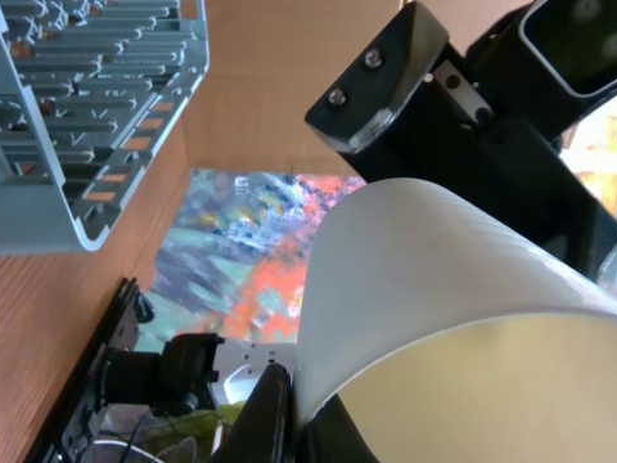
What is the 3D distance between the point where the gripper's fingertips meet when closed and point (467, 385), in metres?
0.056

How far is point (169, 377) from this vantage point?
452 mm

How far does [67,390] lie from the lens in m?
0.458

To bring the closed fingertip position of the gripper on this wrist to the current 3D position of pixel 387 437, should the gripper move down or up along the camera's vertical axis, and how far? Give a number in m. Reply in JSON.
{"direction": "down", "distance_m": 0.024}

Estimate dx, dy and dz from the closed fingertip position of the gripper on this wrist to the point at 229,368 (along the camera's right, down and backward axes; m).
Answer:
(-0.083, 0.116, -0.361)

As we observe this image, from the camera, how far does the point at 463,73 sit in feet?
0.595

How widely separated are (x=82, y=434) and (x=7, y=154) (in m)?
0.338

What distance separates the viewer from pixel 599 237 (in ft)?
0.532

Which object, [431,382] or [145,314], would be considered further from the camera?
[145,314]

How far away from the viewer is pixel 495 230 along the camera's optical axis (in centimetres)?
8.8

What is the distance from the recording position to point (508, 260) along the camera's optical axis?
73mm

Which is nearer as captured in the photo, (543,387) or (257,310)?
(543,387)

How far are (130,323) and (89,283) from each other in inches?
4.38

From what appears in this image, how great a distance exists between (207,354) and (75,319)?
159 mm

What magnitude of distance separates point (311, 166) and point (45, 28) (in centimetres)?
58.6

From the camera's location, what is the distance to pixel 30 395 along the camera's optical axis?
0.394 m

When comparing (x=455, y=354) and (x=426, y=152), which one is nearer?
(x=455, y=354)

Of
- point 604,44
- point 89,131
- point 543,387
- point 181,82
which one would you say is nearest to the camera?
point 543,387

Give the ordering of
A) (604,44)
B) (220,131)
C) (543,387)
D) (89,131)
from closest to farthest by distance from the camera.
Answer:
(543,387)
(604,44)
(89,131)
(220,131)

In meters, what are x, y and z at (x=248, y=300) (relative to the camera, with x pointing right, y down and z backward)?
(-0.169, 0.193, -1.173)

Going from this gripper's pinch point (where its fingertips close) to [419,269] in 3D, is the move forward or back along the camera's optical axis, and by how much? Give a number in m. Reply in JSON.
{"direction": "back", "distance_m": 0.018}

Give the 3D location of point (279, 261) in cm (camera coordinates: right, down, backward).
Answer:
(-7.8, 8.0, -111.2)

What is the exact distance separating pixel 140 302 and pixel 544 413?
0.613 m

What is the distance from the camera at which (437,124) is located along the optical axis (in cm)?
18.5

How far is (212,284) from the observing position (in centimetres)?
115.1

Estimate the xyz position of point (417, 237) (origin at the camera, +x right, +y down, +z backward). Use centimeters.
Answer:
(2.2, 0.1, -8.7)

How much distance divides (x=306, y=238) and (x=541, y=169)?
0.897m
